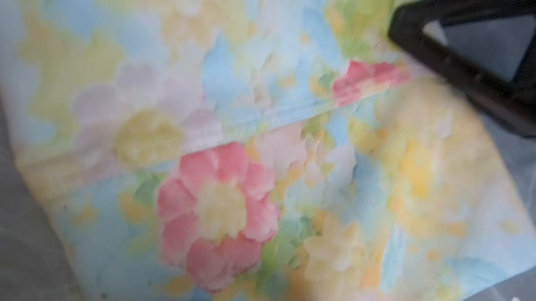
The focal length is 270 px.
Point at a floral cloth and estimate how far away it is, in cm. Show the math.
Position in the image: (259, 172)
Edge pixels: (45, 207), (411, 60)
Span in pixels = sqrt((411 - 45)^2 + (207 - 60)^2) = 394 px
Physical span ≈ 15.7 cm
Depth = focal length * physical span / span in pixels = 270 * 15.7 / 394 = 10.8 cm
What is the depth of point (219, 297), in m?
0.10
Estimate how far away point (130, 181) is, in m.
0.09
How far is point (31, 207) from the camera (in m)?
0.10
